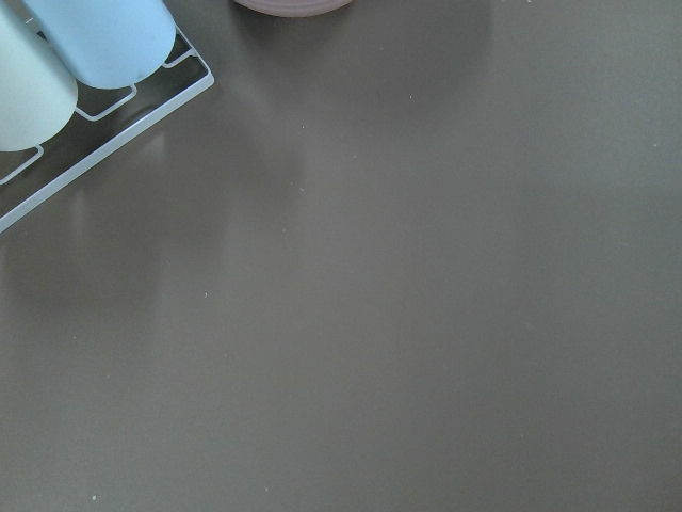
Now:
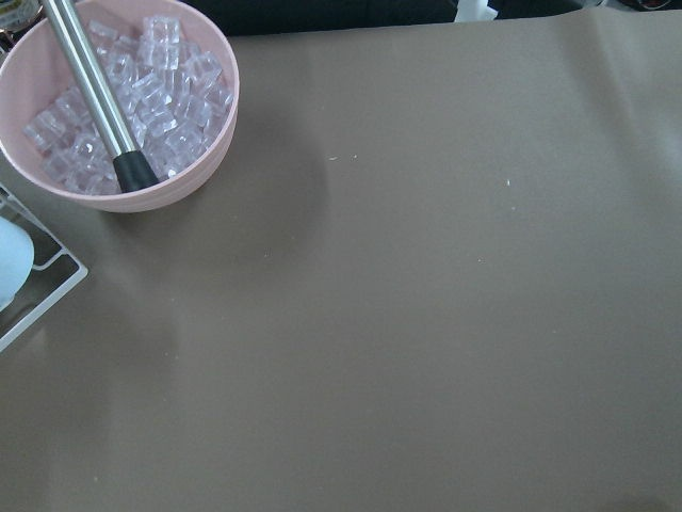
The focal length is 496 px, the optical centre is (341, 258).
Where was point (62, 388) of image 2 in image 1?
[178, 198]
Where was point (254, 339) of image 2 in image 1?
[385, 184]
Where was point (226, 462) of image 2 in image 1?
[342, 304]
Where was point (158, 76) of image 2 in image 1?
out of view
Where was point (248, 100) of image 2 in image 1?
out of view
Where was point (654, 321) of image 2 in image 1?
out of view
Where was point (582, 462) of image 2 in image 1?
out of view
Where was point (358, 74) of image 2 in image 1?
out of view
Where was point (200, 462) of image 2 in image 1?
[316, 299]
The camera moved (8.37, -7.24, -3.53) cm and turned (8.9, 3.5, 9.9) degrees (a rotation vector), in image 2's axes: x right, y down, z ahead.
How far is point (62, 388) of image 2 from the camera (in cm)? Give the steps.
In image 1: (178, 198)
Lens distortion: small
Corrected for the turn = (178, 198) rotated by (-8.9, -3.5, -9.9) degrees = (143, 307)
Shift in x = 143 - 62 = 81 px
Pixels from centre = 143 - 341 = -198 px
Depth = (focal length * move right - pixels from centre * move ahead) / shift = (496 * 8.37 - (-198) * (-3.53)) / 81 = (4151.52 - 698.94) / 81 = 3452.58 / 81 = 42.6 cm
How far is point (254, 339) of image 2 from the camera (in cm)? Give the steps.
In image 1: (385, 184)
Lens distortion: small
Corrected for the turn = (385, 184) rotated by (-8.9, -3.5, -9.9) degrees = (348, 258)
Shift in x = 348 - 254 = 94 px
Pixels from centre = 348 - 341 = 7 px
Depth = (focal length * move right - pixels from centre * move ahead) / shift = (496 * 8.37 - 7 * (-3.53)) / 94 = (4151.52 - (-24.71)) / 94 = 4176.23 / 94 = 44.4 cm
